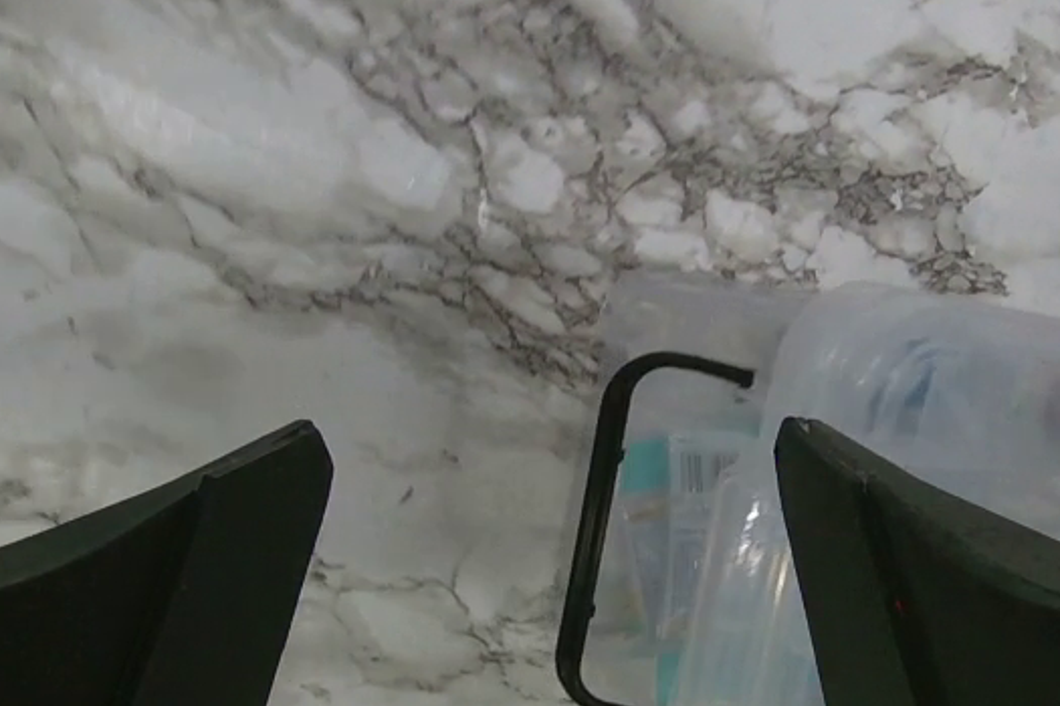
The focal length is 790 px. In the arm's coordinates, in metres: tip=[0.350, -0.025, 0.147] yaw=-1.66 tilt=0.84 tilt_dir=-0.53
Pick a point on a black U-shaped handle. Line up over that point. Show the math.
Black U-shaped handle: pixel (614, 406)
Spot straight below the gripper: (397, 344)
Offset right in the picture ≈ 0.081 m
Offset up in the picture ≈ -0.029 m
Picture right, in the arm's axes = (cos(yaw), sin(yaw)) = (cos(-1.66), sin(-1.66)) = (-0.089, -0.996)
Picture up, in the arm's axes = (-sin(yaw), cos(yaw)) = (0.996, -0.089)
Move = offset right × picture right + offset up × picture up = 0.081 × (-0.089, -0.996) + (-0.029) × (0.996, -0.089) = (-0.036, -0.078) m
New position = tip + move = (0.350, -0.025) + (-0.036, -0.078) = (0.314, -0.103) m
Length of the move = √((-0.036)² + (-0.078)²) = 0.086 m
Already lined up (within 0.02 m)? 0.086 ≥ 0.02, so no
